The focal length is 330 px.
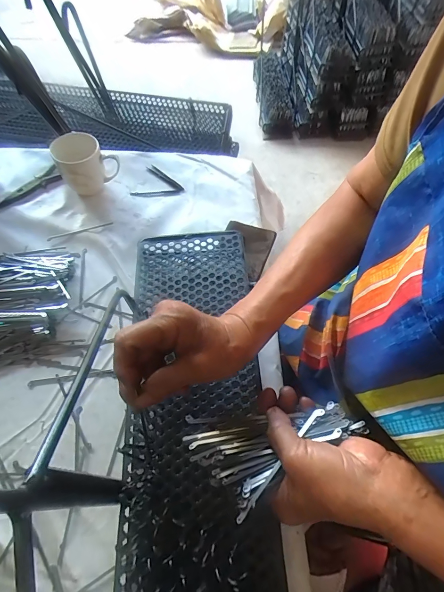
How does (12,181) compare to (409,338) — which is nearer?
(409,338)

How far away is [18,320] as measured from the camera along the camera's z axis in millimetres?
469

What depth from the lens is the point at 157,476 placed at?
0.32 meters

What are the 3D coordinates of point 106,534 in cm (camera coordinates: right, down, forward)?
(-12.5, 25.8, 36.2)

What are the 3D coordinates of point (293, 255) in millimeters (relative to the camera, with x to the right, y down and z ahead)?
(72, -40, 334)

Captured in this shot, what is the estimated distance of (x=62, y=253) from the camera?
1.815 feet

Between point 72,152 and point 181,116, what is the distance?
0.30 m

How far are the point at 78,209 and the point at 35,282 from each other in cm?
17.6

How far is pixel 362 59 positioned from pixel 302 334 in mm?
1438

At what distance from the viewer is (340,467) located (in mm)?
235

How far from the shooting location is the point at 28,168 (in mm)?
670

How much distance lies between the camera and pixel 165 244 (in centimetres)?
46.0

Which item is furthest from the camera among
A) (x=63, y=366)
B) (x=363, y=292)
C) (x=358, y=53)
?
(x=358, y=53)

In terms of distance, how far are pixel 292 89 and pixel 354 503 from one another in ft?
6.10

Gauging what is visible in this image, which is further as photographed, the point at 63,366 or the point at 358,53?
the point at 358,53

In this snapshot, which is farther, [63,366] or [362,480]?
[63,366]

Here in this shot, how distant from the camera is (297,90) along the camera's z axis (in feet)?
5.37

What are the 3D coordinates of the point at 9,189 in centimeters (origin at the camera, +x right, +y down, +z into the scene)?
(-41.3, -20.7, 65.0)

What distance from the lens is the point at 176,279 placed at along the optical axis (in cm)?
43.0

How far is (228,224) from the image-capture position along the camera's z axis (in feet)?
1.86

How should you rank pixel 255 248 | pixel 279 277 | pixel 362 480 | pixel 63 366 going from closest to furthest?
pixel 362 480, pixel 279 277, pixel 63 366, pixel 255 248

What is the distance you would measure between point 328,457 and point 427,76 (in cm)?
27.5

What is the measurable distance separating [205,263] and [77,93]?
666mm
